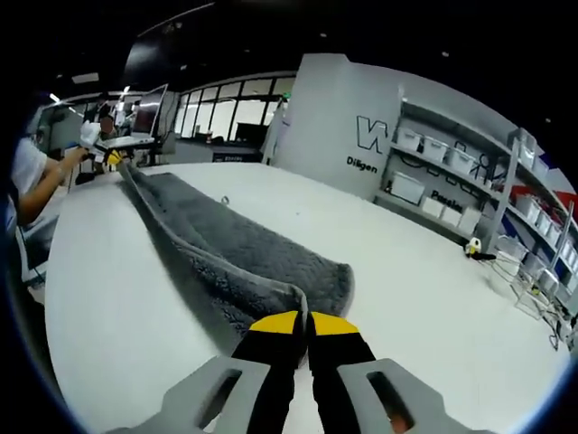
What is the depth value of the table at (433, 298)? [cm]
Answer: 29 cm
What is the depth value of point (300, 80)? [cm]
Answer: 236 cm
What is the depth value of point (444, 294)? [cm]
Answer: 31 cm
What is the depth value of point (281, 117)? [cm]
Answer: 245 cm
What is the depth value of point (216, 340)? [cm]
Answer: 15 cm
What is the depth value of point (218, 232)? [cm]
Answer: 33 cm
